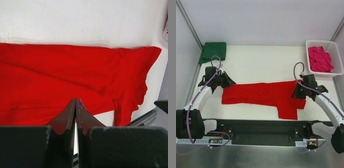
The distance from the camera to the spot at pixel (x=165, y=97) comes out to 80 cm.
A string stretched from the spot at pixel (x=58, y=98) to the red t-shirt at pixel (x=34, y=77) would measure 6 cm.
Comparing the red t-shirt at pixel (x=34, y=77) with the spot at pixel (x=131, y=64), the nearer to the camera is the red t-shirt at pixel (x=34, y=77).
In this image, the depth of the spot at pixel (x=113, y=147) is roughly 3 cm.
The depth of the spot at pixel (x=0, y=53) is 18 cm.
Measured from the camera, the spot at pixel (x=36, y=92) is 22 cm away.
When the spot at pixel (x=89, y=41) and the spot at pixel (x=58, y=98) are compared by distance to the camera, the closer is the spot at pixel (x=58, y=98).
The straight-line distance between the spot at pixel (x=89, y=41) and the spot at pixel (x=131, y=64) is 19 cm.
